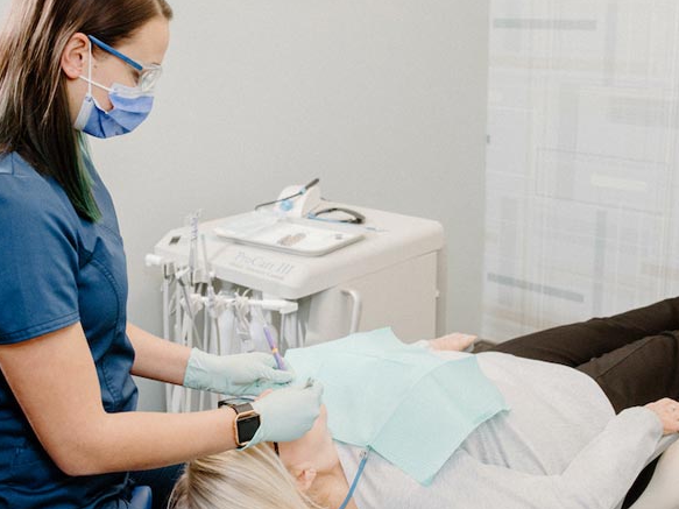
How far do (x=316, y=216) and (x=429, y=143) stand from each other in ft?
2.51

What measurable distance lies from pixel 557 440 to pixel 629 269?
1282mm

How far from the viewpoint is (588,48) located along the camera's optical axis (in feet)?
9.39

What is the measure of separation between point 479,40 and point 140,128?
1.27 meters

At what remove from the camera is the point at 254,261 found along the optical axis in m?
2.09

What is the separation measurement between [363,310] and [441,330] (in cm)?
35

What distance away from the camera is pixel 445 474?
1.54 m

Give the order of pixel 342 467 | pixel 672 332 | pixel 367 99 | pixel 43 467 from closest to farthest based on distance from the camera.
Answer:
pixel 43 467 → pixel 342 467 → pixel 672 332 → pixel 367 99

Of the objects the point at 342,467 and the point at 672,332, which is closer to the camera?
the point at 342,467

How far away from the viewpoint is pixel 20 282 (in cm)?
110

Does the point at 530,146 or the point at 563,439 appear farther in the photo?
the point at 530,146

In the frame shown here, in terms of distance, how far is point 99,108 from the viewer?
4.15ft

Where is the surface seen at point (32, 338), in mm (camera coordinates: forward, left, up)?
(1104, 339, -92)

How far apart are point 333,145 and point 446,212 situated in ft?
1.79

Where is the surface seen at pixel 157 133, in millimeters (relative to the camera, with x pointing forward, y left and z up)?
(2299, 418, 279)

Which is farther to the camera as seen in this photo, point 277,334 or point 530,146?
point 530,146

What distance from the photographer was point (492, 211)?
3218mm

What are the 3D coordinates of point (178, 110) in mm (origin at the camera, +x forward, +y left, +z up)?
(2330, 375, 337)

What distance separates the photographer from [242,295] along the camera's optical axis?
2129mm

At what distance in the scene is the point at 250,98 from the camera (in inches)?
97.6

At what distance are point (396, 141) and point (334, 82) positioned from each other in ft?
1.03

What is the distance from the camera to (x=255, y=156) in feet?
8.29

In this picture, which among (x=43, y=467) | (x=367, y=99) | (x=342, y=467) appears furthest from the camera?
(x=367, y=99)
